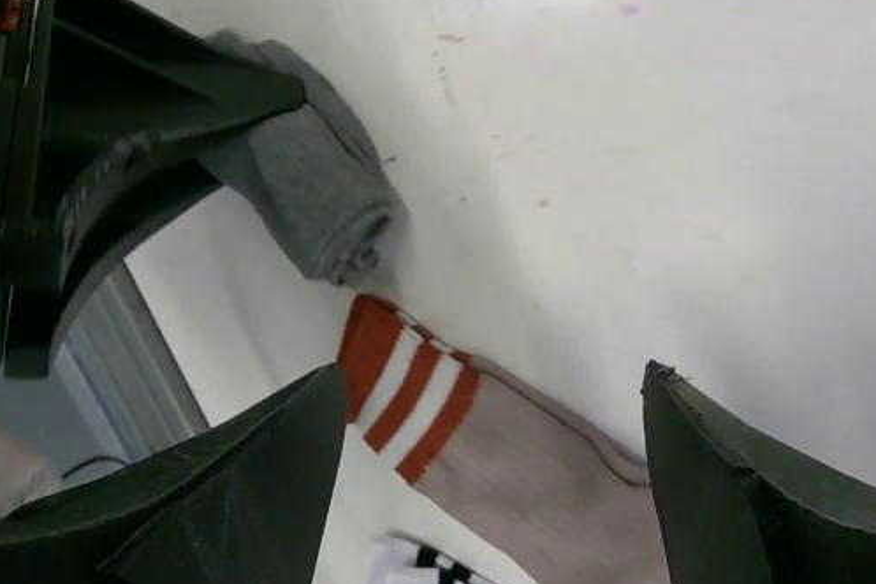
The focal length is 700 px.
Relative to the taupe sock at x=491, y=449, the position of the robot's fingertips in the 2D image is higher.
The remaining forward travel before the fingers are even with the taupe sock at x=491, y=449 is 52 millimeters.
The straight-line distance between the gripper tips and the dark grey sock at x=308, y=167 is 122 millimeters.
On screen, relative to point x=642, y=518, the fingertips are higher.
